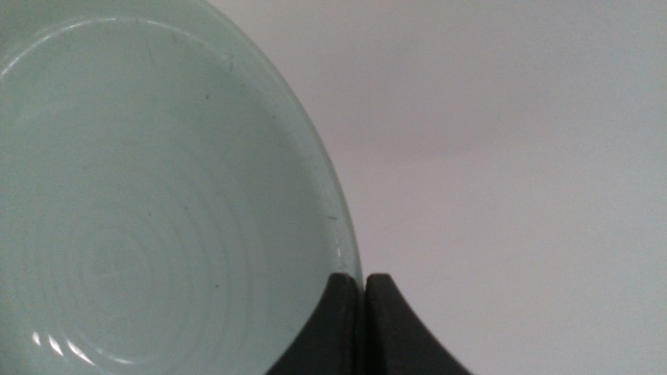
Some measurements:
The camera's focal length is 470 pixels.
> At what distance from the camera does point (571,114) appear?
269 mm
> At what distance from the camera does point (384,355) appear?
83 mm
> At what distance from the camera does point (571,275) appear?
257 mm
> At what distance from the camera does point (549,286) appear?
259 mm
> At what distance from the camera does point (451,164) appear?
283 mm
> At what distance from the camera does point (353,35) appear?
313 mm
